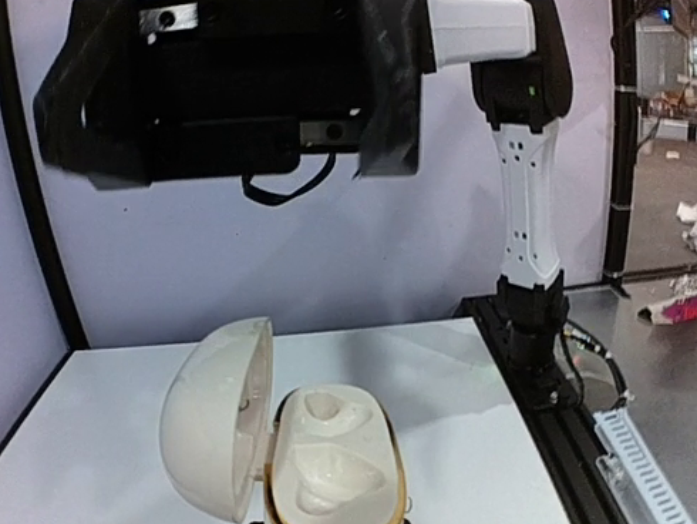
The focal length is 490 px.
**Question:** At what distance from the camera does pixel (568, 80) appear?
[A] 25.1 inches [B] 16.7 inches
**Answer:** [B] 16.7 inches

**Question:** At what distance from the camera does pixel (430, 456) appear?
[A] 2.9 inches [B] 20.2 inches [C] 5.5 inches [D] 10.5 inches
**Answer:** [B] 20.2 inches

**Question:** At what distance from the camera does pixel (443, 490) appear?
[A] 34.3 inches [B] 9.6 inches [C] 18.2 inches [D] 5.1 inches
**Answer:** [C] 18.2 inches

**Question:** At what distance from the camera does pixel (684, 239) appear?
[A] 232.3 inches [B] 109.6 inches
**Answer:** [B] 109.6 inches

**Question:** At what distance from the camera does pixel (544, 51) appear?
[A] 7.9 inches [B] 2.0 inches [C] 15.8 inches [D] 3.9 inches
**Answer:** [C] 15.8 inches

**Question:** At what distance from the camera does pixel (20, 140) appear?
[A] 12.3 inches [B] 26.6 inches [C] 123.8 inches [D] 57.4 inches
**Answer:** [B] 26.6 inches

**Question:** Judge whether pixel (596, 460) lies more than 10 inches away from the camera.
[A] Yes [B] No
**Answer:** [A] Yes

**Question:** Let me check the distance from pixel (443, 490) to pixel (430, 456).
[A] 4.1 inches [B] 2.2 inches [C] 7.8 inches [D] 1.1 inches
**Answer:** [B] 2.2 inches

